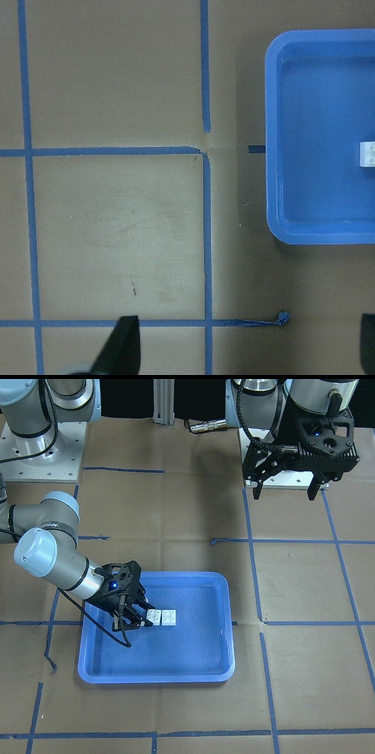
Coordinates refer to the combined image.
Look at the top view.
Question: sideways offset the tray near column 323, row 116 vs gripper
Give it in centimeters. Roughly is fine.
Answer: 12 cm to the right.

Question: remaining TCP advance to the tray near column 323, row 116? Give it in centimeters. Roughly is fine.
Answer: 34 cm or so.

